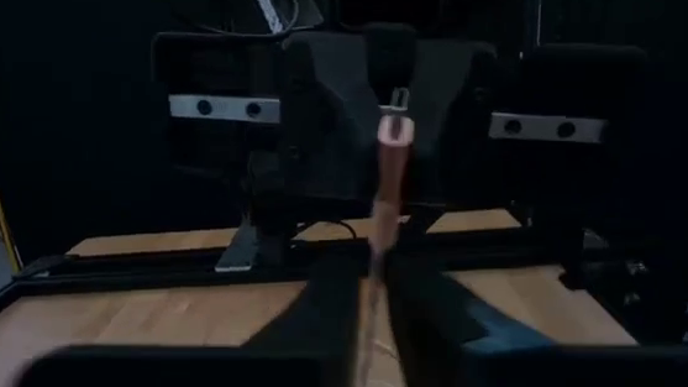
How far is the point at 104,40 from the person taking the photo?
980 mm

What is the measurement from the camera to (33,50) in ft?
3.310

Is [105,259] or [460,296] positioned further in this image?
[105,259]

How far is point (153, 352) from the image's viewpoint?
0.035 m

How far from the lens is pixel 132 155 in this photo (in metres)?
1.068

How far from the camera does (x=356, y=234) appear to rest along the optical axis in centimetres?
60.9

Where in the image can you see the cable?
(381, 230)

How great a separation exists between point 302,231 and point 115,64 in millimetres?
751

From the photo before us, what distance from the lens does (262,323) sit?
0.448m

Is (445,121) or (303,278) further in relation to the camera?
(303,278)

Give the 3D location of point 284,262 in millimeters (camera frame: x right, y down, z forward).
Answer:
(-78, 91, 527)

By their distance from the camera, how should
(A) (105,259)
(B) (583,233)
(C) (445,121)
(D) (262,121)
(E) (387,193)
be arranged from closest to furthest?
(E) (387,193), (C) (445,121), (D) (262,121), (B) (583,233), (A) (105,259)

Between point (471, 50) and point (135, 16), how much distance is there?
3.432 ft

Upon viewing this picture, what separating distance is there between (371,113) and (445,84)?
33 millimetres

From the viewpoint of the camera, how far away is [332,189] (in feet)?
0.484

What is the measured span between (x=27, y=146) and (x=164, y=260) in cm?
86.2

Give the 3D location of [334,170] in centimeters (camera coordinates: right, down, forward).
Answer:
(-0.4, -0.8, 14.5)

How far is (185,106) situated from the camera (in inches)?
6.33
